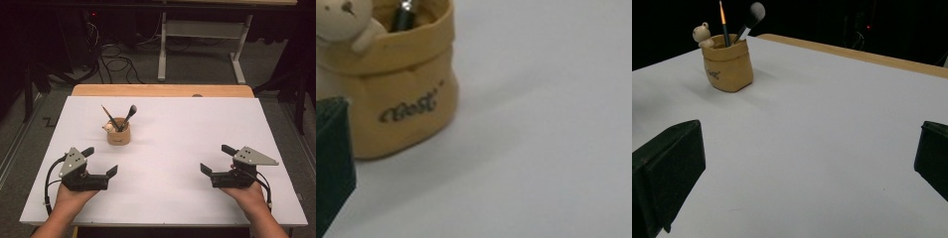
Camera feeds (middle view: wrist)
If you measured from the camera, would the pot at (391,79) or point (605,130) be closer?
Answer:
It looks like the pot at (391,79) is nearer.
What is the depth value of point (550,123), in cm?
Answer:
Its depth is about 25.2 centimeters.
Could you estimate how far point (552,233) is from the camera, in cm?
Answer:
Its depth is about 19.5 centimeters.
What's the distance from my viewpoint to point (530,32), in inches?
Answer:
Estimated at 13.3 inches.
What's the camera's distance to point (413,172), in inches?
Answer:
Looks like 8.8 inches.
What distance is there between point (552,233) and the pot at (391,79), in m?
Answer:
Best guess: 0.109 meters.
